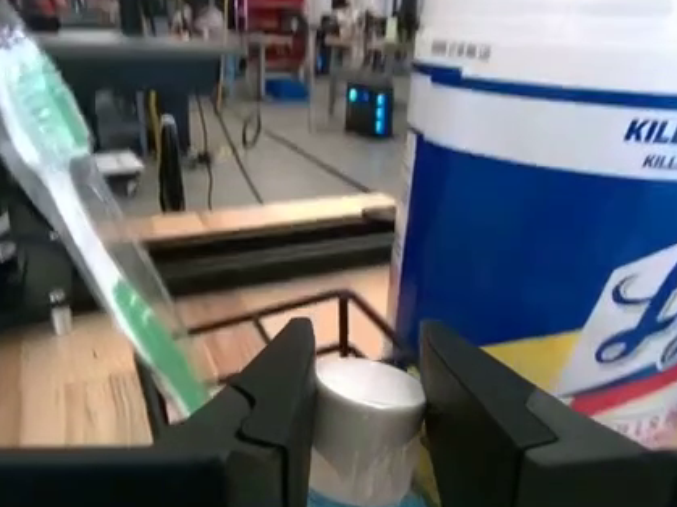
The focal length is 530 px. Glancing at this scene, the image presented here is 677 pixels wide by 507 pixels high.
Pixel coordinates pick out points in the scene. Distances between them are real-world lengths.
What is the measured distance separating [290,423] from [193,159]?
152.69 inches

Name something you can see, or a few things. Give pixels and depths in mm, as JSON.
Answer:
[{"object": "green-and-white toothbrush", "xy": [67, 186], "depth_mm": 108}, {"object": "small tube", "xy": [365, 404], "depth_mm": 90}]

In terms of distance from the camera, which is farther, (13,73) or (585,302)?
(585,302)

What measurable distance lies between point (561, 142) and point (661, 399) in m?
0.087

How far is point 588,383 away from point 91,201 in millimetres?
139

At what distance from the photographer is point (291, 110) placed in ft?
18.168

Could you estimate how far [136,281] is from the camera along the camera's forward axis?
0.114 meters

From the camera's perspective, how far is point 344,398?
9.0 cm

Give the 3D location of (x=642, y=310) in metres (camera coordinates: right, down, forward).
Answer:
(0.081, 0.015, 0.143)

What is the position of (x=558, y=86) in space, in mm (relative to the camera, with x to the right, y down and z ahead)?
(53, -40, 128)

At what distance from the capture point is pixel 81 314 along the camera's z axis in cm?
35.4

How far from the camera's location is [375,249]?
471 mm

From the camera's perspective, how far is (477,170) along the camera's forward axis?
145 millimetres

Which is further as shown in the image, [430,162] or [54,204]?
[430,162]

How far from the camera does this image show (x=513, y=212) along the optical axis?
0.465 ft

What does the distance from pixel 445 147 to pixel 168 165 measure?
1.184m

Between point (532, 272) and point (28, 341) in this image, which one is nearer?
point (532, 272)

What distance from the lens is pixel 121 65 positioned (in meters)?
0.757
